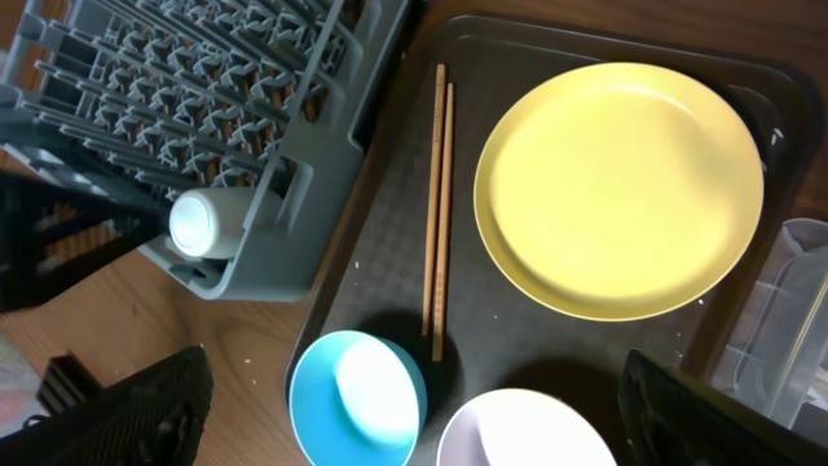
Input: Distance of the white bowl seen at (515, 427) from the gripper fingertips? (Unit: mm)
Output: approximately 253 mm
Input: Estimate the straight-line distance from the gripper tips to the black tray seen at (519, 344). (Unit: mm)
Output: approximately 253 mm
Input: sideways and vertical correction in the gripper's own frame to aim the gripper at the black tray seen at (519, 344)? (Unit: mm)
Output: right by 84 mm, down by 146 mm
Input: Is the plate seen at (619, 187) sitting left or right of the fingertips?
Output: right
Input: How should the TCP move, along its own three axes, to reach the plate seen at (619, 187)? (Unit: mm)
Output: right by 153 mm, down by 28 mm, forward by 224 mm
